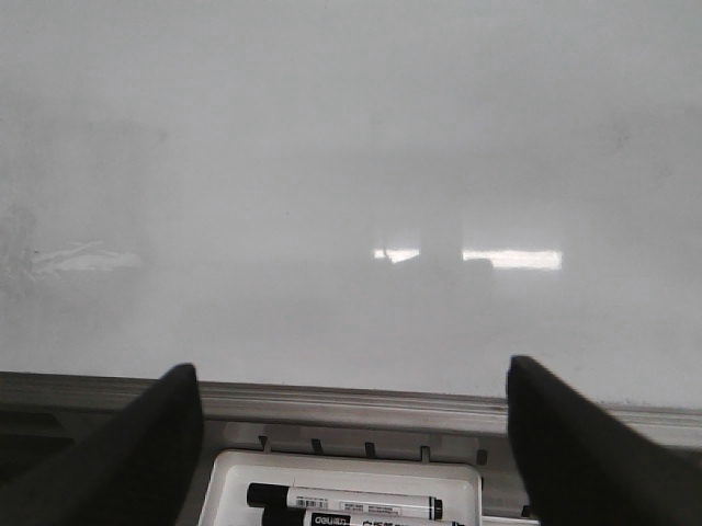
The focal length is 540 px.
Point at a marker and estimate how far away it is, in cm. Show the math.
Location: (261, 495)
Edges: (247, 494), (443, 509)
Size in the image = √((443 − 247)² + (509 − 494)²) = 197 px
Actual size ≈ 14.4 cm
Depth = focal length × actual size / size in the image = 540 × 14.4 / 197 = 39.5 cm
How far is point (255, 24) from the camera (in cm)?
27.4
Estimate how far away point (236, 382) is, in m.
0.288
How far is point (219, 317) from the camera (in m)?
0.287
